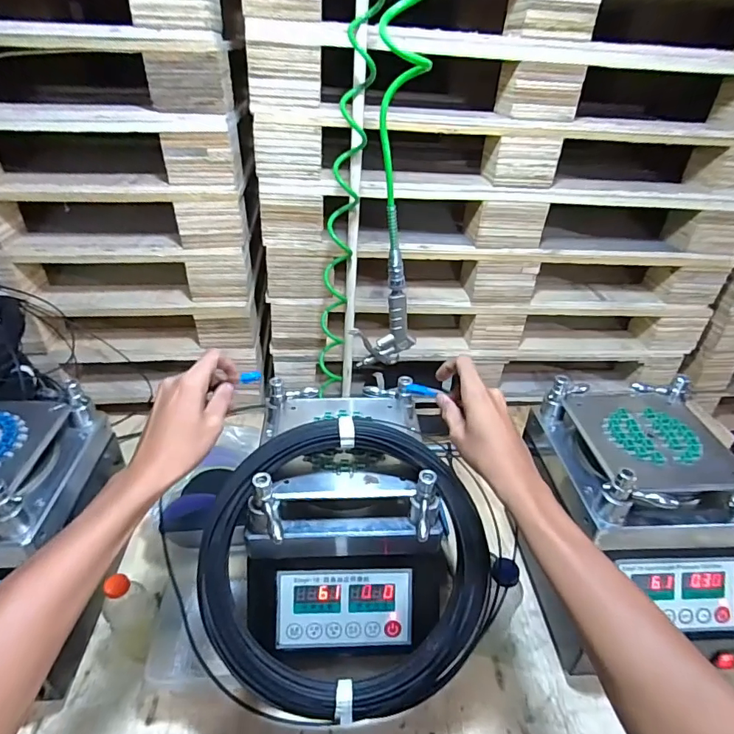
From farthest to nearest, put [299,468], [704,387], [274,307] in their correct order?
1. [704,387]
2. [274,307]
3. [299,468]

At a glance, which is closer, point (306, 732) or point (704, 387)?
point (306, 732)

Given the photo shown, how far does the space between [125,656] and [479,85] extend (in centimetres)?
147.5

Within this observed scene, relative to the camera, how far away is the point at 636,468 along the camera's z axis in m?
0.564

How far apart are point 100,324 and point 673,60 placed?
127.7 centimetres

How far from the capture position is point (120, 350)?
106.7 centimetres

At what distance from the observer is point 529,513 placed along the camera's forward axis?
1.344 ft

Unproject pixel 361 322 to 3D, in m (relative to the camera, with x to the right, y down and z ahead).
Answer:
(-0.012, -0.103, 1.081)

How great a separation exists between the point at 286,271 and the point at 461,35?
1.724ft

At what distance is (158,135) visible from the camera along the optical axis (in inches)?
33.64

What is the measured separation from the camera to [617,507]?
0.537 metres

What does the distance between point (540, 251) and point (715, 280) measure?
0.448m

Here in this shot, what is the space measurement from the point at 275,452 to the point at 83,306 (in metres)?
0.760

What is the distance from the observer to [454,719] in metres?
0.574

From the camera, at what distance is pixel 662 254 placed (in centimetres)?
107.3

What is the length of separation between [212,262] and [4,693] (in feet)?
2.697

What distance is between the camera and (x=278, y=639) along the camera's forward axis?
20.67 inches

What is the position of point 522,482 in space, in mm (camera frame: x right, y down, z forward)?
(141, 105, 427)

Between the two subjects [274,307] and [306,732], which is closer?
[306,732]

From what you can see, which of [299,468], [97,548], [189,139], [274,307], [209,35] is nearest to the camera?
[97,548]

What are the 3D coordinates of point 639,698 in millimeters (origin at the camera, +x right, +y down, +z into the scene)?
(179, 219, 310)

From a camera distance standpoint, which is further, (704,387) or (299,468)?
(704,387)

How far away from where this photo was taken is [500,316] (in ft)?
3.573
